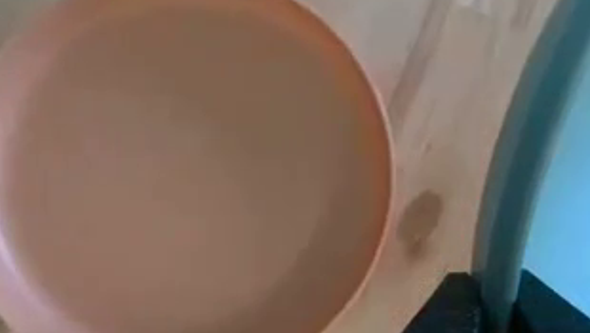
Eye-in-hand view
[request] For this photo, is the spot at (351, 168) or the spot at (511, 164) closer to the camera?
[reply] Measured from the camera, the closer of the spot at (351, 168) and the spot at (511, 164) is the spot at (511, 164).
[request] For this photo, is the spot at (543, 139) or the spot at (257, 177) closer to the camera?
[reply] Measured from the camera, the closer of the spot at (543, 139) and the spot at (257, 177) is the spot at (543, 139).
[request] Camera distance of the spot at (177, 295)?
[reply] The depth of the spot at (177, 295) is 29.8 cm.
